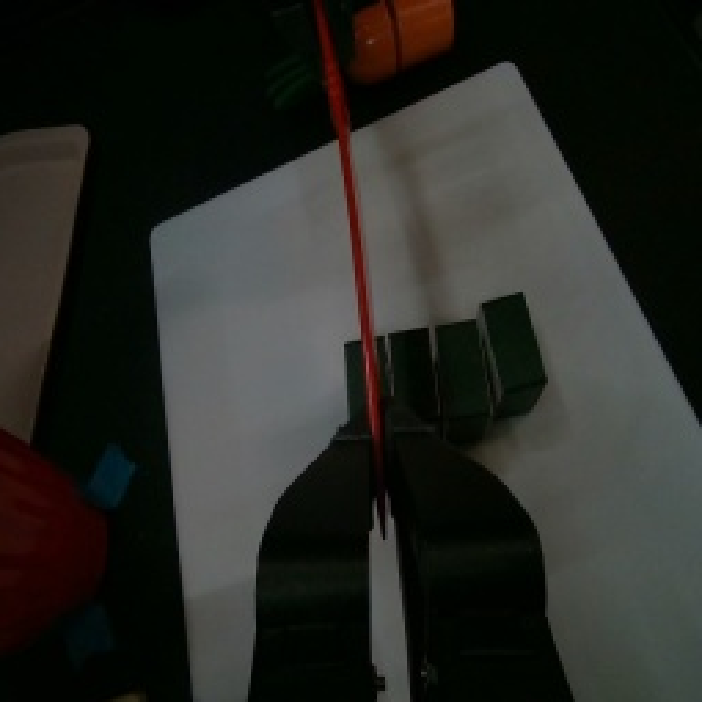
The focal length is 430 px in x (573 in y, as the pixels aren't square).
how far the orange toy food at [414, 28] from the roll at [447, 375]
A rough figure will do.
About 17 cm
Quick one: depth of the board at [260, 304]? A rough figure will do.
About 25 cm
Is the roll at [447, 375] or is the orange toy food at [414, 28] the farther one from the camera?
The orange toy food
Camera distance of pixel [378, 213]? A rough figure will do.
About 26 cm
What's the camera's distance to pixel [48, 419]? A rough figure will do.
About 25 cm
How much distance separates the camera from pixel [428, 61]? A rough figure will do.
About 29 cm
